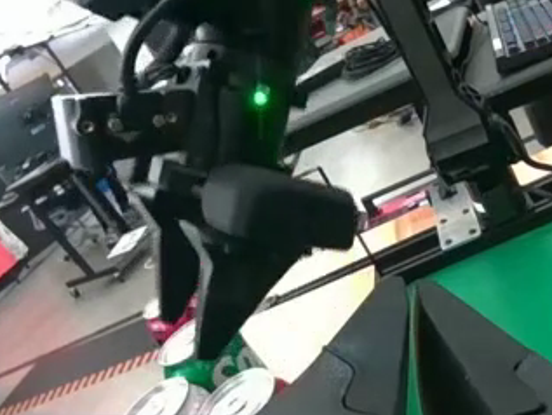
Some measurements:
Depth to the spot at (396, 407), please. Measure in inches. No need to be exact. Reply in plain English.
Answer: The camera is 2 in from the spot at (396, 407).
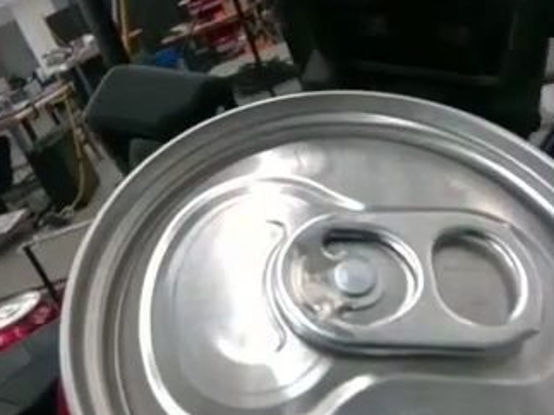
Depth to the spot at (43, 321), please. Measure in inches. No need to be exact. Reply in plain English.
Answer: The camera is 19 in from the spot at (43, 321).
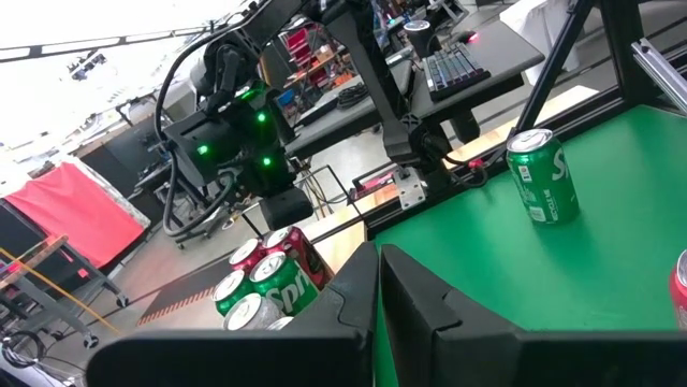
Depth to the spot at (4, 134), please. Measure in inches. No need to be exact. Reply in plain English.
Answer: The camera is 163 in from the spot at (4, 134).
